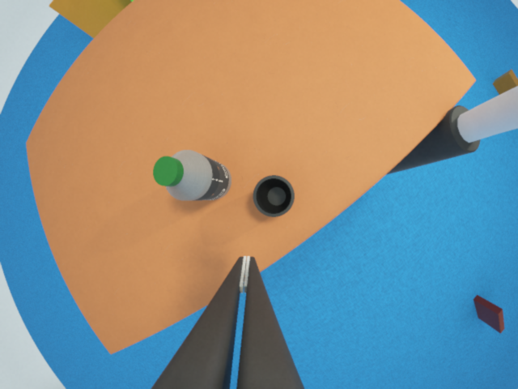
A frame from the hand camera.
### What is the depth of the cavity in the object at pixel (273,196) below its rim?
5.2 cm

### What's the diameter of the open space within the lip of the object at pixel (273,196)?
4.4 cm

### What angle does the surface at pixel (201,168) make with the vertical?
31°

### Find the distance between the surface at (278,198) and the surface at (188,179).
14.5 cm

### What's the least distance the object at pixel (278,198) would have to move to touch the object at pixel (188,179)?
4.6 cm

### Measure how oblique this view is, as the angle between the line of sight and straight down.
9°

